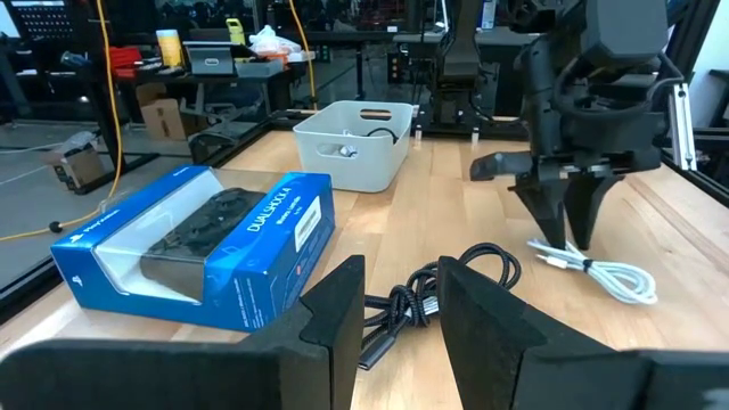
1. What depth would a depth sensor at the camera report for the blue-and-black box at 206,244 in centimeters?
30.5 centimeters.
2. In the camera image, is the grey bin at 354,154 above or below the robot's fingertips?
Above.
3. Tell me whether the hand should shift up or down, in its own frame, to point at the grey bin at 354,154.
Down.
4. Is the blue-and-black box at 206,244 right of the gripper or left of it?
Left.
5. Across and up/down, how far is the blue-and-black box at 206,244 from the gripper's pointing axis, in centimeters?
Left 14.4 centimeters, down 7.6 centimeters.
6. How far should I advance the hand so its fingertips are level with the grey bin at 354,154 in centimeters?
40.1 centimeters.
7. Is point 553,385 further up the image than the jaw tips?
No.
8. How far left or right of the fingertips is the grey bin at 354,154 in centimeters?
Left 2.9 centimeters.
